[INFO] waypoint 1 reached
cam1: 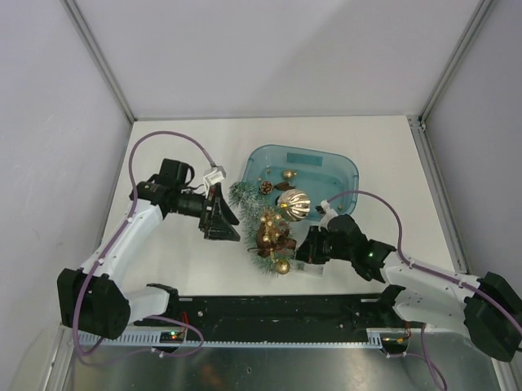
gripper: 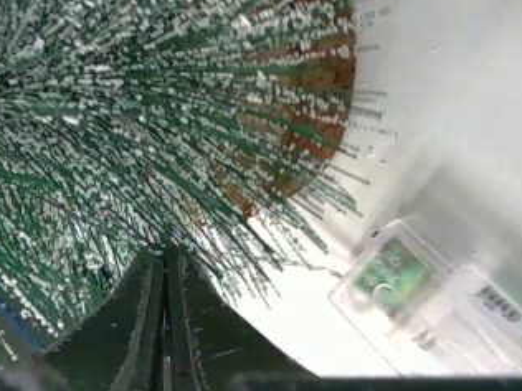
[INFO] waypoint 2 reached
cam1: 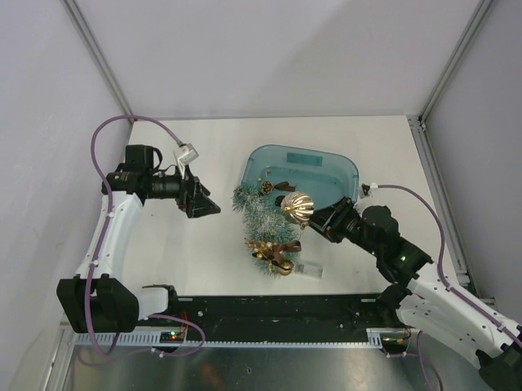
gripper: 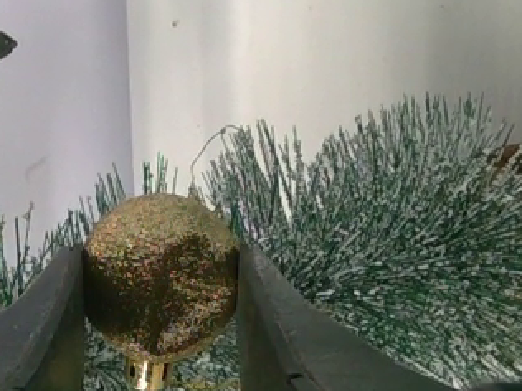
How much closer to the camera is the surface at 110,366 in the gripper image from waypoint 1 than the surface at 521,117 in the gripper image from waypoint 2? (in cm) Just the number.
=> 23
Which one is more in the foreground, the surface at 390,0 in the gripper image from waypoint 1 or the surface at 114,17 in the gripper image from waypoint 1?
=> surface at 114,17 in the gripper image from waypoint 1
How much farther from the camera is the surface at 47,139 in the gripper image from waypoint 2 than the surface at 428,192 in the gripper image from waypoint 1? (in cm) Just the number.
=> 60
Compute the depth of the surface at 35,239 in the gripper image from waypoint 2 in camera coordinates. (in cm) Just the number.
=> 80
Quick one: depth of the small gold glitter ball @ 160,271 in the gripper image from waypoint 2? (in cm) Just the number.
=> 13
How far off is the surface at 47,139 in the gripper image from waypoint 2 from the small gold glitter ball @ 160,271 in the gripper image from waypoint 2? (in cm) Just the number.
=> 71
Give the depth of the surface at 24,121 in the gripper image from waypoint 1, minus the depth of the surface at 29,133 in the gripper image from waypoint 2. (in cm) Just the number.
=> -64
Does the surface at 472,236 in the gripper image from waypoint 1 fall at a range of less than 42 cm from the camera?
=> yep
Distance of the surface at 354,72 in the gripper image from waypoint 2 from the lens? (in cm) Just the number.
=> 42
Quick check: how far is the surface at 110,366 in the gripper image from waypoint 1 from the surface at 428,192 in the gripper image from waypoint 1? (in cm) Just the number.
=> 13
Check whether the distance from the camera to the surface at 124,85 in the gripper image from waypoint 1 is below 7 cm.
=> nope
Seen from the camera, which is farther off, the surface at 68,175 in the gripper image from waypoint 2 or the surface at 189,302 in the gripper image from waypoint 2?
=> surface at 68,175 in the gripper image from waypoint 2
